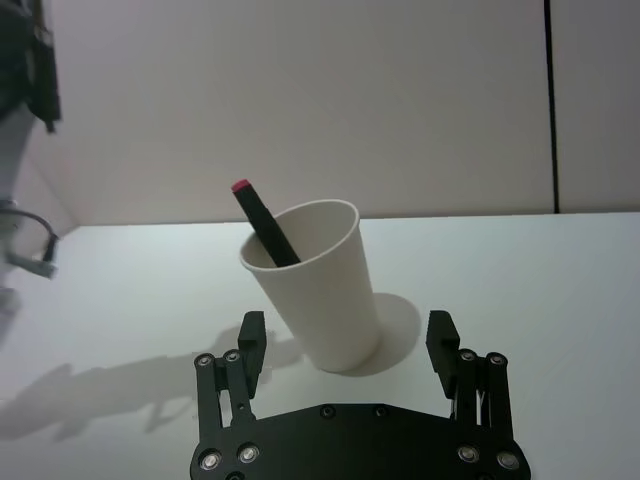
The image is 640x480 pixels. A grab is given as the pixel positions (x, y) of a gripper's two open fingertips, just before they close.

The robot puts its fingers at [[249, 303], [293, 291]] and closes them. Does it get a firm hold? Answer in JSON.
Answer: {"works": false, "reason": "slips"}

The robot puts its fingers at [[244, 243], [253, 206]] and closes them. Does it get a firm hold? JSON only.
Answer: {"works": true}

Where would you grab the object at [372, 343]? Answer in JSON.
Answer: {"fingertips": [[230, 241], [289, 201]]}

